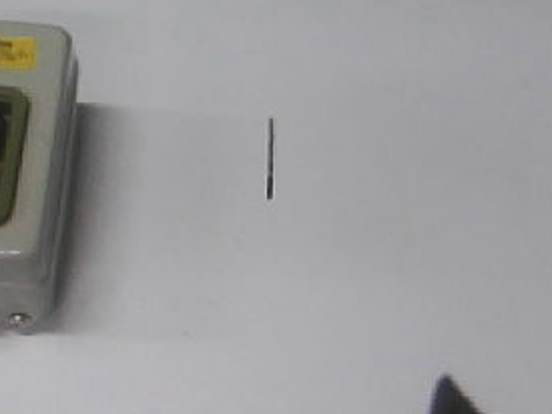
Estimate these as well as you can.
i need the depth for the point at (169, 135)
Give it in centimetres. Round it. 38 cm
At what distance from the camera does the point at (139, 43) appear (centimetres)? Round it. 40 cm
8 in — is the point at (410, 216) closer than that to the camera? no
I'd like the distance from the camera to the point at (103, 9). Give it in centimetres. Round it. 41 cm
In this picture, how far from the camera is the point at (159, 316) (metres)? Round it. 0.34 m
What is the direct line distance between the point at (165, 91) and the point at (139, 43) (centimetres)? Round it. 3 cm
